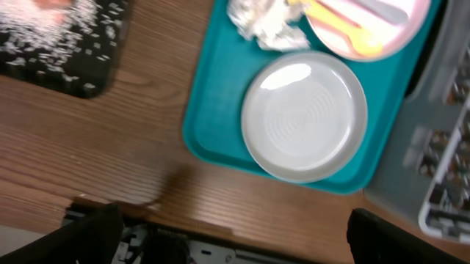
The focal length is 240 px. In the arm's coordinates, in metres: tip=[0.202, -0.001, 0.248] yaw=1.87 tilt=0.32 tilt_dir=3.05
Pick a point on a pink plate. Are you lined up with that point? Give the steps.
Pink plate: at (395, 35)
Spot straight below the gripper: (212, 127)
Error right in the image ~ 0.262 m
Error up in the image ~ 0.135 m
Image right, in the arm's axes = (cos(yaw), sin(yaw)) = (cos(1.87), sin(1.87)) = (-0.295, 0.956)
Image up, in the arm's axes = (-sin(yaw), cos(yaw)) = (-0.956, -0.295)
Move = error right * image right + error up * image up = 0.262 * (-0.295, 0.956) + 0.135 * (-0.956, -0.295) = (-0.206, 0.211) m
New position = tip + move = (0.202, -0.001) + (-0.206, 0.211) = (-0.004, 0.210) m
Distance to move = sqrt((-0.206)**2 + 0.211**2) = 0.295 m
Lined up (within 0.02 m)? 0.295 >= 0.02, so no
